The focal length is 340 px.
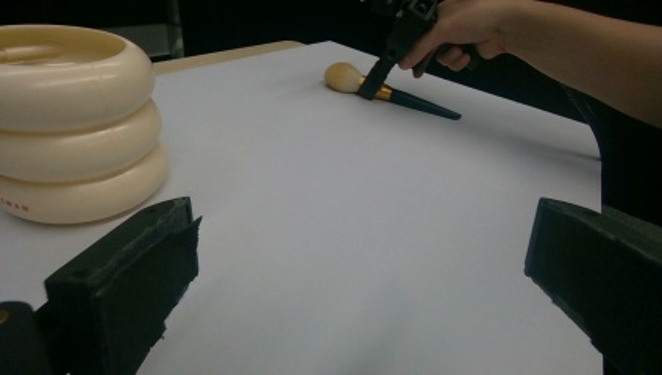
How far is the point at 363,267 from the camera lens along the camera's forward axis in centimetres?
22.2

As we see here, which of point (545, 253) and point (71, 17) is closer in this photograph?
point (545, 253)

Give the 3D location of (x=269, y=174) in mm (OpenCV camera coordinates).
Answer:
(-51, -11, 290)

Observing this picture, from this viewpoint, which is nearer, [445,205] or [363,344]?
[363,344]

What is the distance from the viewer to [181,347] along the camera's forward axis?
164 mm

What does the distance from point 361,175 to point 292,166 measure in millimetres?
63

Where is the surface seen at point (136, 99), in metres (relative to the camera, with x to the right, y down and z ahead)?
(-0.116, -0.053, 0.202)

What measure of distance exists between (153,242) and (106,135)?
0.162 m

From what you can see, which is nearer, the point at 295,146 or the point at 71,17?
the point at 295,146

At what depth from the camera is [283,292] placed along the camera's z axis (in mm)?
197

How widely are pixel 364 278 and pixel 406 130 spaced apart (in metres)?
0.234

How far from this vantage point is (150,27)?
166.3cm

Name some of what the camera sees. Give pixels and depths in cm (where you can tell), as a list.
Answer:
- rings (71, 124)
- brush (391, 89): 45.9 cm

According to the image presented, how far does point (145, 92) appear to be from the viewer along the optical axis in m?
0.209

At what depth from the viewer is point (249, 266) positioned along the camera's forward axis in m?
0.209

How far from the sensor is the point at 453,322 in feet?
0.652

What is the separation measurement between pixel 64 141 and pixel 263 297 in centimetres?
13.9

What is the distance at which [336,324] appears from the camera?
186 mm
